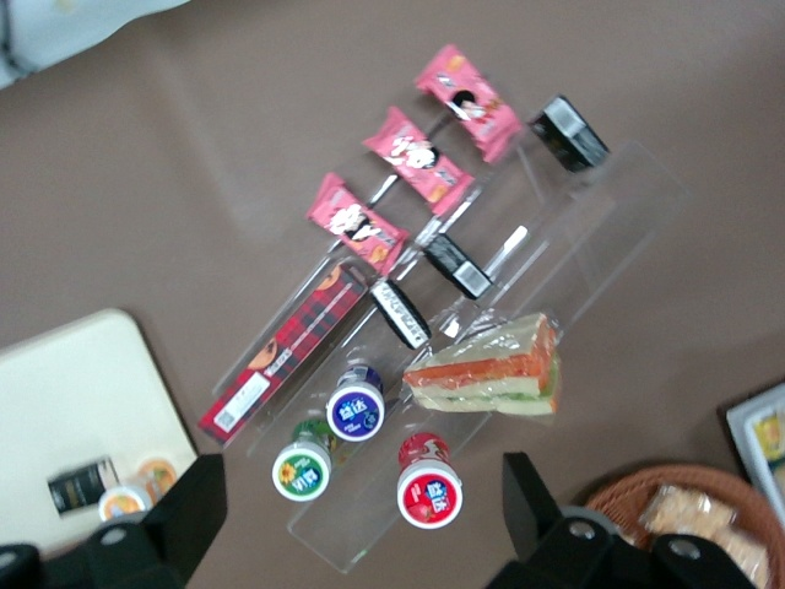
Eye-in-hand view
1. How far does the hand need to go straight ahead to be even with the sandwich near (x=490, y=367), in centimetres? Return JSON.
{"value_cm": 23.4}
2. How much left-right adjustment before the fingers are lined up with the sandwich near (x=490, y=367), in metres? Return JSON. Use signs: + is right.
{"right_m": 0.084}
